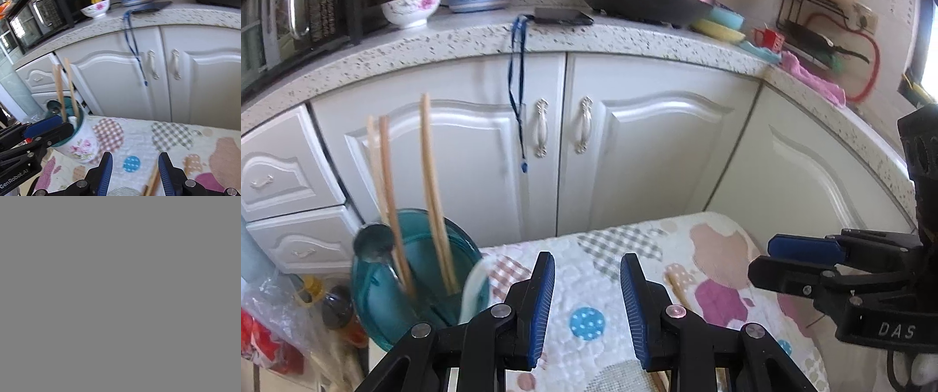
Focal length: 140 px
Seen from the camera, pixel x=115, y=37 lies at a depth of 41.5 cm.
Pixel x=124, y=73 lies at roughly 51.3 cm from the camera.
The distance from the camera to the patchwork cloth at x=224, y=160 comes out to 22.8 cm.
